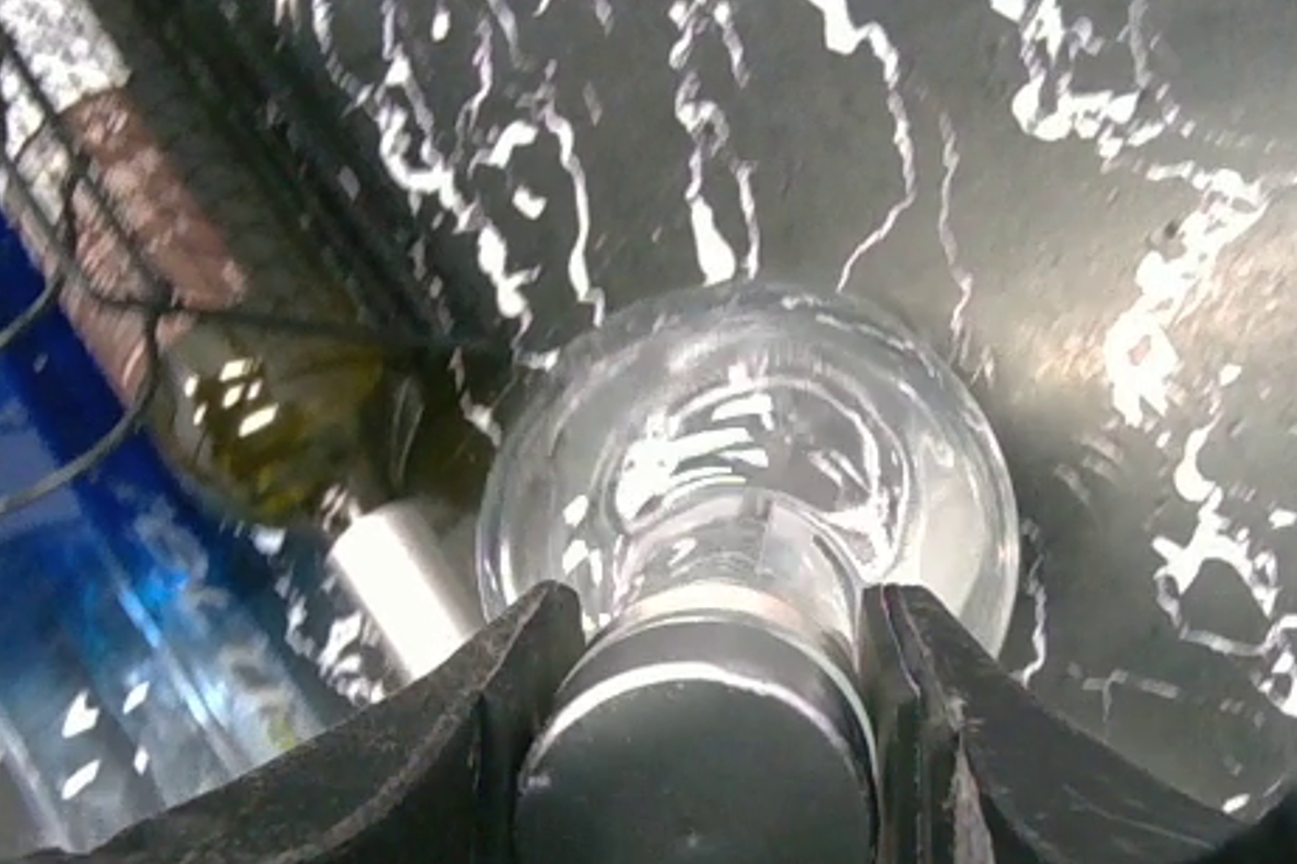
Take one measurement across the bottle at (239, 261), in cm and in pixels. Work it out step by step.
Real size ≈ 7.1 cm
Edges: (102, 364), (314, 205)
Apparent size = √((314 − 102)² + (364 − 205)²) = 265 px
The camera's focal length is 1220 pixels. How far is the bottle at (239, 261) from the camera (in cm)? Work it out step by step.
Distance = focal length × real size ÷ apparent size = 1220 × 7.1 ÷ 265 = 32.7 cm
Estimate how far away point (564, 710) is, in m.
0.110
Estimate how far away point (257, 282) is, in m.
0.325
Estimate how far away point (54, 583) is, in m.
0.349
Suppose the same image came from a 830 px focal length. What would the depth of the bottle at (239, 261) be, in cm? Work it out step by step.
Distance = focal length × real size ÷ apparent size = 830 × 7.1 ÷ 265 = 22.2 cm
